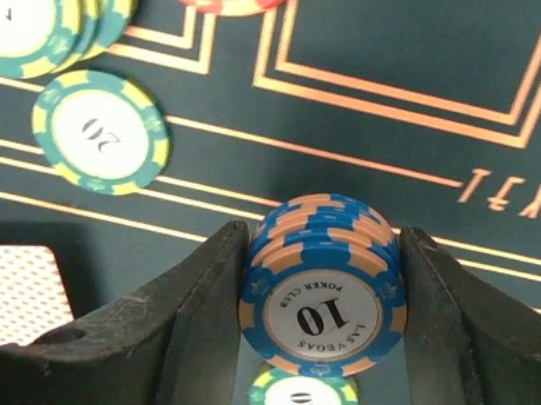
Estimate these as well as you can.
what is distance of the single green chip at (100, 130) to the camera 6 inches
Please estimate how far the single green chip at (100, 130) lies from point (415, 206). 4 inches
depth from camera for point (514, 342) 3 inches
What's the distance from my viewpoint to point (415, 206)? 6 inches
What's the depth to point (114, 100)? 6 inches
Depth reading at point (186, 190)? 7 inches
Where along the depth axis is point (331, 371), counting from the camera? 5 inches
How far is point (114, 100) located from point (6, 295)? 3 inches
